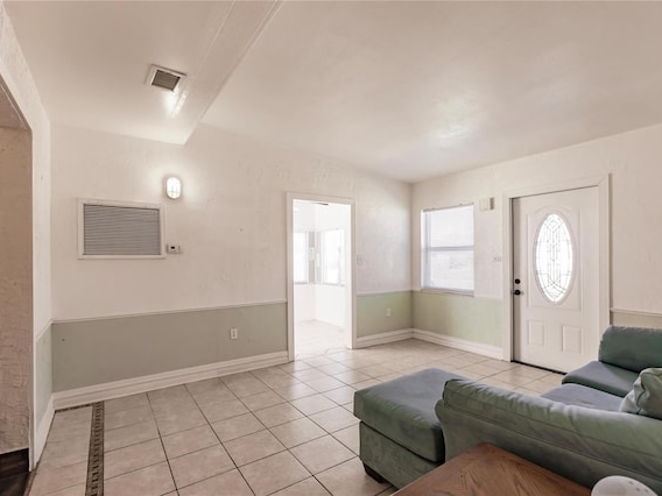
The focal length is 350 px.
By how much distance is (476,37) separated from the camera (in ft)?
6.95

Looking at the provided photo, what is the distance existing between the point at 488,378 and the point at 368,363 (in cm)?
134

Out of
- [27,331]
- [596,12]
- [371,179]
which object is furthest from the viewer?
[371,179]

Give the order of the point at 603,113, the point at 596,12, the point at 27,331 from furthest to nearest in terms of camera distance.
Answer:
the point at 603,113, the point at 27,331, the point at 596,12

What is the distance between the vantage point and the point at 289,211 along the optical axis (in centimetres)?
435

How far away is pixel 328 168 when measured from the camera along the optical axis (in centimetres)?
472

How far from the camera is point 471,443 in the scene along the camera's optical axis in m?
1.44

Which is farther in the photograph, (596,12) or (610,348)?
(610,348)

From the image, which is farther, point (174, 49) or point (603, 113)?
point (603, 113)

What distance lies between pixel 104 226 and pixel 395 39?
2.97 m

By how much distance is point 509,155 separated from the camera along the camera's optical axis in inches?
162

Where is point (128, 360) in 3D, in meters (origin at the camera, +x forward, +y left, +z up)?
(3.46, 1.94, -1.08)

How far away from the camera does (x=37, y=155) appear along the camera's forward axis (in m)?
2.58

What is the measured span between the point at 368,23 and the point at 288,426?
283cm

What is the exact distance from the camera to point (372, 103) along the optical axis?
3044mm

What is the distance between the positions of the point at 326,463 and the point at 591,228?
339 cm

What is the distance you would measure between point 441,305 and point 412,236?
116cm

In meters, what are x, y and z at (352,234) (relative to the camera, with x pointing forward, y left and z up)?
(4.99, -0.31, 0.19)

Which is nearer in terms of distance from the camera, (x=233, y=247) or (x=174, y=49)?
(x=174, y=49)

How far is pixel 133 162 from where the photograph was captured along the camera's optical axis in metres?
3.50

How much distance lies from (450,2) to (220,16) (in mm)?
1202

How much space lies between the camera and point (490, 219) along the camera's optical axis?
177 inches

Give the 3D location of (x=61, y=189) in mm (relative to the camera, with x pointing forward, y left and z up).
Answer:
(3165, 2367, 517)
